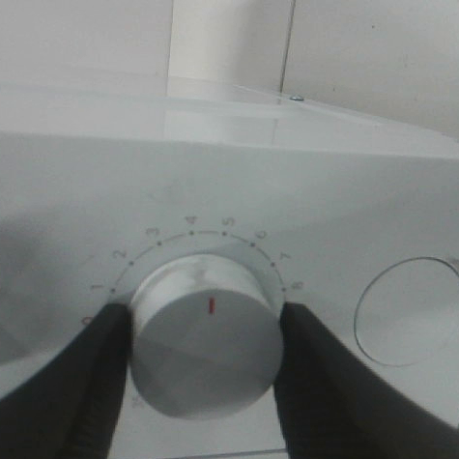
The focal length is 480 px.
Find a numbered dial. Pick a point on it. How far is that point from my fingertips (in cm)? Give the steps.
Where the fingertips would meet: pixel (202, 340), depth ≈ 12.0 cm
Numbered dial: pixel (204, 343), depth ≈ 10.9 cm
Forward = object depth − fingertip depth = 10.9 − 12.0 = -1.1 cm
Right of the fingertips ≈ 0.0 cm
Down from the fingertips ≈ -0.2 cm
Straight-line distance = √(forward² + right² + down²) = √((-1.1)² + 0.0² + (-0.2)²) = 1.1 cm
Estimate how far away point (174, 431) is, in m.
0.129
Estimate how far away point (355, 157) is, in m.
0.117
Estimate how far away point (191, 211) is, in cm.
11.2
